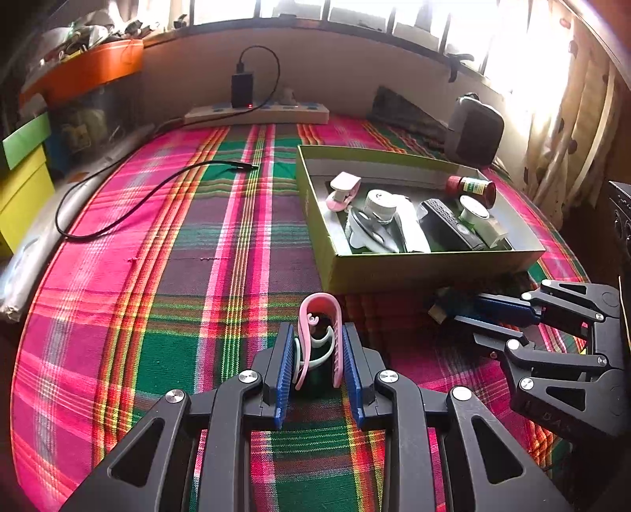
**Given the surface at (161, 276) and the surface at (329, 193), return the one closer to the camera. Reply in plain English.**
Looking at the surface at (161, 276) and the surface at (329, 193), the camera sits closer to the surface at (161, 276).

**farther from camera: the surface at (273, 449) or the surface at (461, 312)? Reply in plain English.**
Ranking the surface at (273, 449) and the surface at (461, 312) by depth, the farther comes out as the surface at (461, 312).

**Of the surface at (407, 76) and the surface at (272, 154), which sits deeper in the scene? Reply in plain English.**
Between the surface at (407, 76) and the surface at (272, 154), the more distant from the lens is the surface at (407, 76).

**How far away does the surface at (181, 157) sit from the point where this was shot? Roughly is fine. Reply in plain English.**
The surface at (181, 157) appears at a camera distance of 25 cm.

